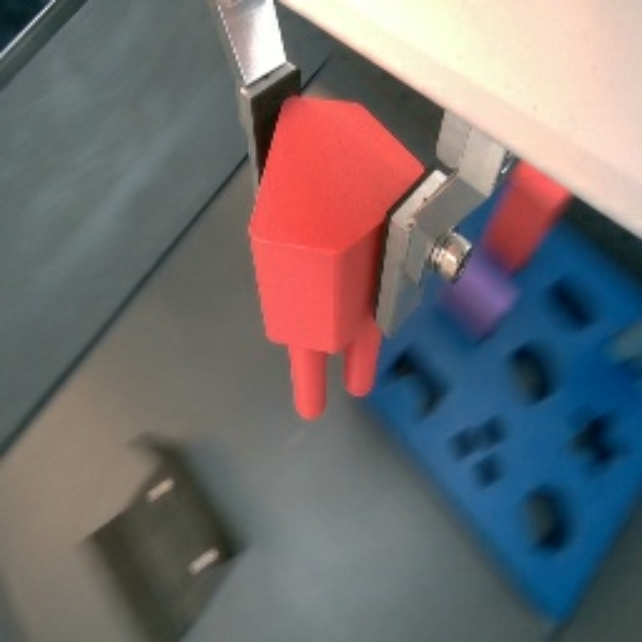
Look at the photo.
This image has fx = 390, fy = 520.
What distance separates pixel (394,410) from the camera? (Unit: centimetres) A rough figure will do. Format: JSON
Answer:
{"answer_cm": 37}
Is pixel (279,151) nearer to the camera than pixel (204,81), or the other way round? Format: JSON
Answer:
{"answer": "pixel (279,151)"}
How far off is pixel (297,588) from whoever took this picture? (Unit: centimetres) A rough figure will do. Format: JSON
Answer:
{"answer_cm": 39}
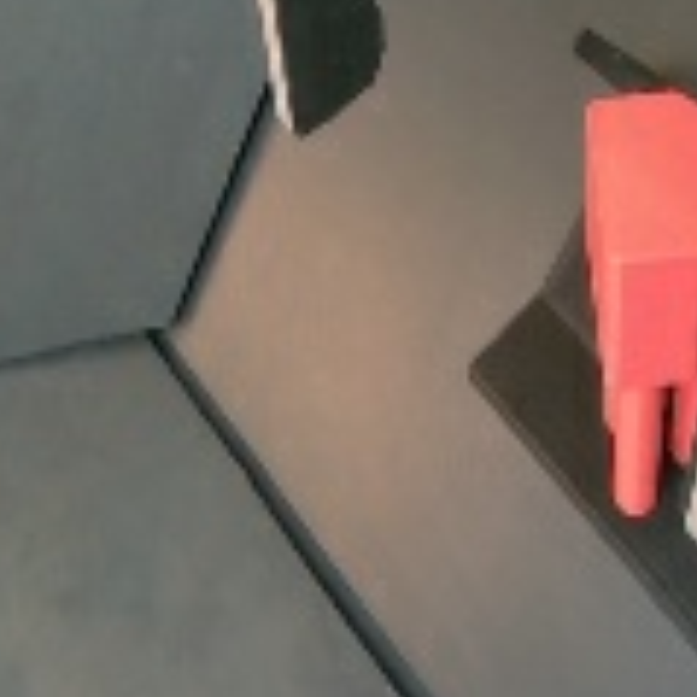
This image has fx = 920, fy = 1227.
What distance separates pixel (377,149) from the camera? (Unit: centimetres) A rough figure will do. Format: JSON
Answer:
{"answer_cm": 41}
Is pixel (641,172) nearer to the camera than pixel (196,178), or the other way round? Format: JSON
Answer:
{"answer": "pixel (641,172)"}
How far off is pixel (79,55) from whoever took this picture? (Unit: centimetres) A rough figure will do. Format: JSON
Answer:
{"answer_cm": 43}
